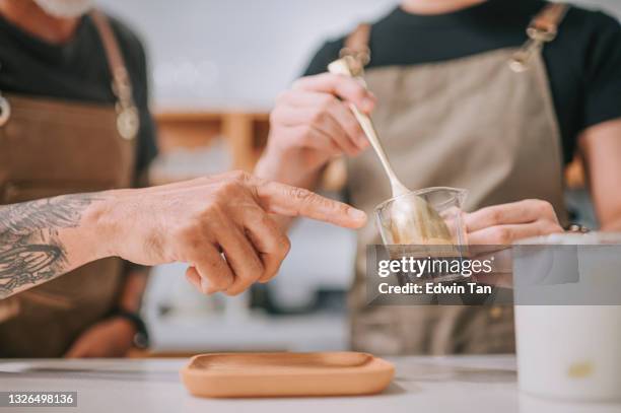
1. Not the length, the width: how wide is the apron buckle at (127, 121)?
a) 41 millimetres b) 26 millimetres
b) 26 millimetres
2. the clear glass cup at (423, 229) broader than 97 millimetres
a) Yes b) No
b) No
3. Compute the real length of the wooden coaster at (286, 374).
a) 70 millimetres b) 148 millimetres
b) 148 millimetres
4. How big is the apron buckle at (127, 121) along its longest side?
a) 39 millimetres b) 83 millimetres
a) 39 millimetres
5. Next: the clear glass cup at (423, 229) or the apron buckle at (127, 121), which is closer to the camera?
a) the clear glass cup b) the apron buckle
a) the clear glass cup
6. Give me the depth of the wooden coaster at (286, 374).
a) 619 millimetres b) 333 millimetres
a) 619 millimetres
